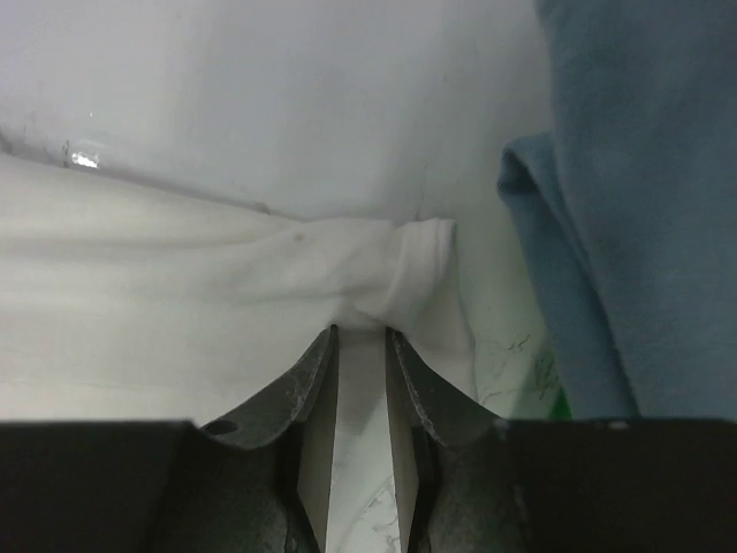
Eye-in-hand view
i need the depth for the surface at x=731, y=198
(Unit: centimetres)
7.7
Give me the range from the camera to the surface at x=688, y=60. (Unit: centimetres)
7.1
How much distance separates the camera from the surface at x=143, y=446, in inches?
1.3
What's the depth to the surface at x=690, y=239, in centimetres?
8.0
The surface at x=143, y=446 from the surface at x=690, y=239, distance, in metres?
0.090
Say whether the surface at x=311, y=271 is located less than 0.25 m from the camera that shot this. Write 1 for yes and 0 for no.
1
